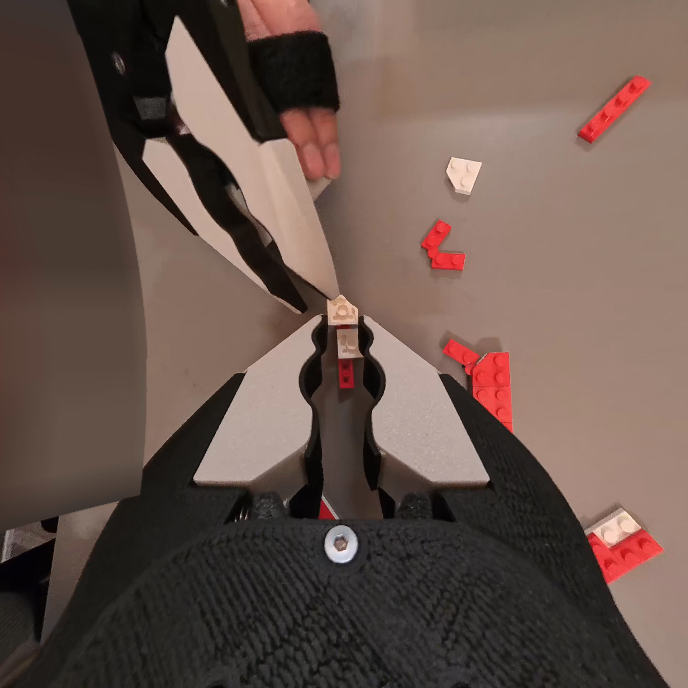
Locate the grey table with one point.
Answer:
[558,260]

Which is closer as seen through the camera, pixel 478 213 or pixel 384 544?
pixel 384 544

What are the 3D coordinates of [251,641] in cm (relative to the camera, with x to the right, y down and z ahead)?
(-1.3, 4.1, 4.0)

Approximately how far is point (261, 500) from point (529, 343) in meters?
0.138

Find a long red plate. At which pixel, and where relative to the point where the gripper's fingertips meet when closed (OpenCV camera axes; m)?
(614,110), offset (0.127, -0.096, -0.018)

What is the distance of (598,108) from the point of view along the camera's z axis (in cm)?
14.0

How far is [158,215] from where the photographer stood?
8.17 inches

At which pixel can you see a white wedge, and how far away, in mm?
[463,175], 152 mm

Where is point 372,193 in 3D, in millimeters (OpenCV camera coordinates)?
(16, -87, 167)

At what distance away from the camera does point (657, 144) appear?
0.434ft

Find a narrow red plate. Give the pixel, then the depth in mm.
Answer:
(346, 376), 158 mm

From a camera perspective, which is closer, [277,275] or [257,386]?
[257,386]

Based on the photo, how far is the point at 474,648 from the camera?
0.129ft

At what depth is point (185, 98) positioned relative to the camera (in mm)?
102

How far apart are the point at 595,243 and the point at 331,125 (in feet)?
0.437

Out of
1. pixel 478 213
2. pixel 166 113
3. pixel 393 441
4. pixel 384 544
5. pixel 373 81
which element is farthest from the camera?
pixel 373 81

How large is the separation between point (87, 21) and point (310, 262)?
0.366ft

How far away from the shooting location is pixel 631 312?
13.1 cm

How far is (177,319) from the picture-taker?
19.7 centimetres

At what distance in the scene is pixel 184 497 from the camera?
0.061 m

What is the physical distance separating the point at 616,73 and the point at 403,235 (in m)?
0.122
